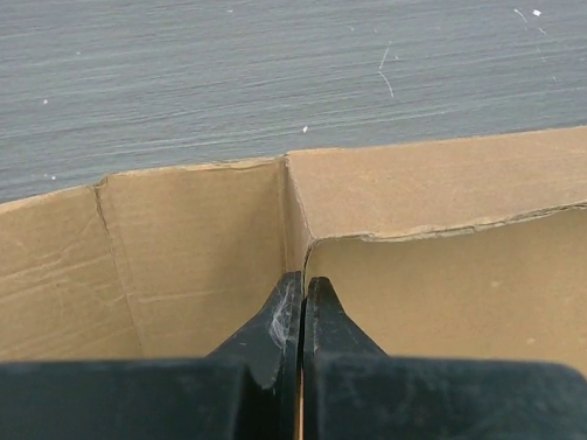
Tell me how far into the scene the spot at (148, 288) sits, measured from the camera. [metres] approximately 0.187m
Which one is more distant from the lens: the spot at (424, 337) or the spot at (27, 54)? the spot at (27, 54)
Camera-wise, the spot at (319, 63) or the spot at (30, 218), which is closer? the spot at (30, 218)
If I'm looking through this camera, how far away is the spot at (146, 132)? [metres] approximately 0.347m
